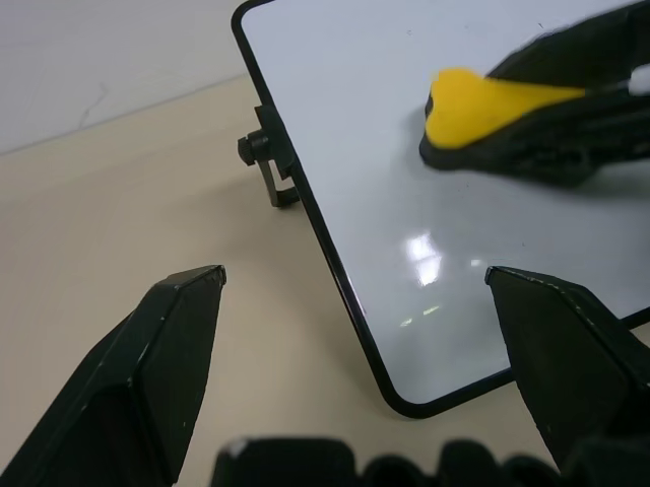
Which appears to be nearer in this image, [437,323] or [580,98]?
[580,98]

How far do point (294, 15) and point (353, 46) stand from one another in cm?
3.3

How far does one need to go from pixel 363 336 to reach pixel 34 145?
378mm

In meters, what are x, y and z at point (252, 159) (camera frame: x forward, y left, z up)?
(0.167, 0.030, 0.037)

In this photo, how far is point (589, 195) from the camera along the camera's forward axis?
0.158 m

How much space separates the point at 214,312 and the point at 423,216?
0.093 metres

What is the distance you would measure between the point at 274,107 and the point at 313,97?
0.67 inches

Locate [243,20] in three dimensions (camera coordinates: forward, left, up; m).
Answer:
(0.184, 0.037, 0.106)

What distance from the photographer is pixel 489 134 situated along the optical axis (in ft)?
0.486

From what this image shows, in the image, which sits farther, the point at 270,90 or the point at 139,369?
the point at 270,90

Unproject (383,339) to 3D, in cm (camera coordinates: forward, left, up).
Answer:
(14.5, -2.2, -3.3)

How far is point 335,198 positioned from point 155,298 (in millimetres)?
98

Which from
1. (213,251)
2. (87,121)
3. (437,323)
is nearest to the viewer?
(437,323)

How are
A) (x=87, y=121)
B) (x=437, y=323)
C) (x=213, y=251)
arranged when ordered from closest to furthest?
(x=437, y=323), (x=213, y=251), (x=87, y=121)

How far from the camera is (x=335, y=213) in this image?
0.519ft

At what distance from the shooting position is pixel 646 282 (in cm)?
14.7

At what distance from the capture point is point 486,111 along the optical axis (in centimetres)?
14.8

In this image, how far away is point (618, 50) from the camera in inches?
5.24

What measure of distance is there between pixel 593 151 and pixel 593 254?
46 millimetres

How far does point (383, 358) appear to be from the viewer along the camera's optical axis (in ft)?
0.472

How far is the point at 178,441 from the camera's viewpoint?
71 mm

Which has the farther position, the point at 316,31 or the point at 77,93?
the point at 77,93

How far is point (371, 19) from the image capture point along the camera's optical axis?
0.184 m
